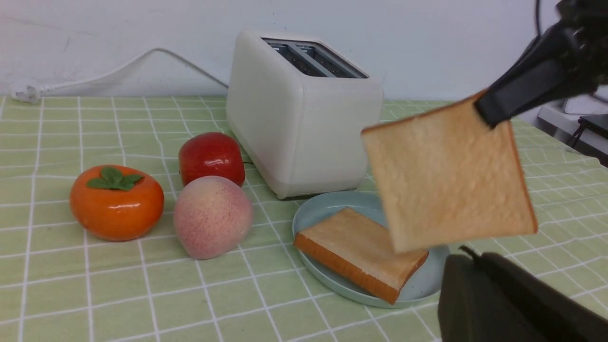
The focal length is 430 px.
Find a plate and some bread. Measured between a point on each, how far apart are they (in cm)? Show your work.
Plate: pixel (423, 285), depth ≈ 46.3 cm
Bread: pixel (345, 241), depth ≈ 45.5 cm
Difference across the image ≈ 9.8 cm
Depth difference = 46.3 − 45.5 = 0.8 cm
Straight-line distance = √(difference across the image² + depth difference²) = √(9.8² + 0.8²) = 9.8 cm
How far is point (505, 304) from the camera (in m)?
0.091
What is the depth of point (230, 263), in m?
0.442
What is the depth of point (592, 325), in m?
0.082
